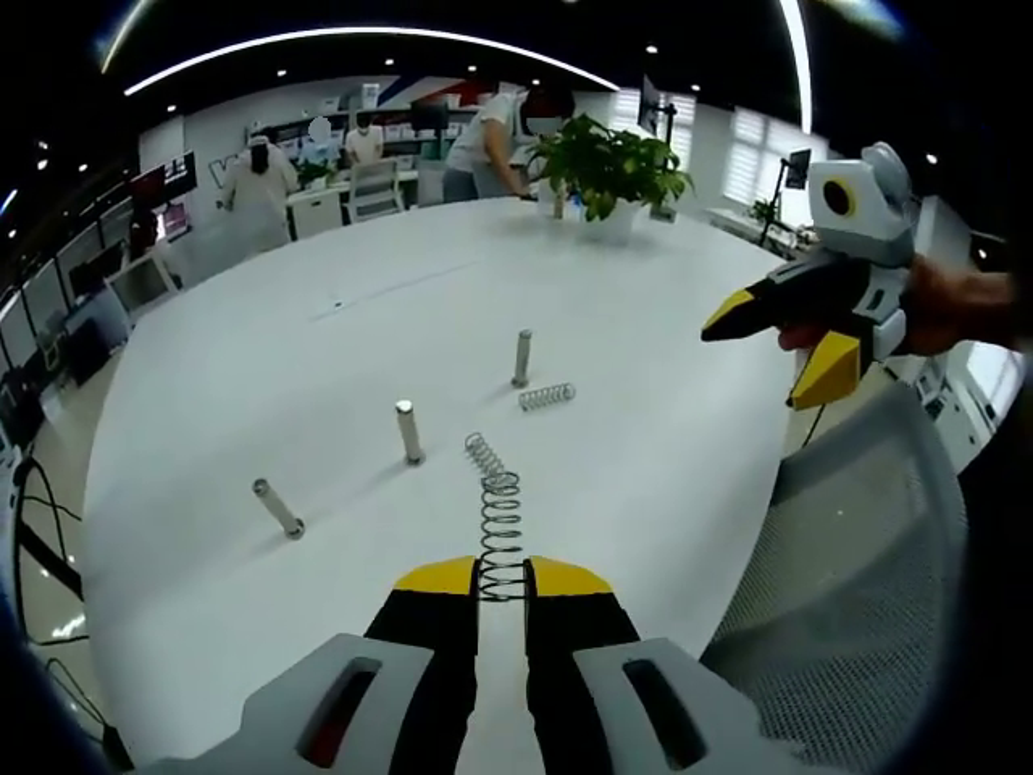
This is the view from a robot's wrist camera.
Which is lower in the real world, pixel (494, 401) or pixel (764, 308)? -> Pixel (494, 401)
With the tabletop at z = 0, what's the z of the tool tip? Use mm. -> 94 millimeters
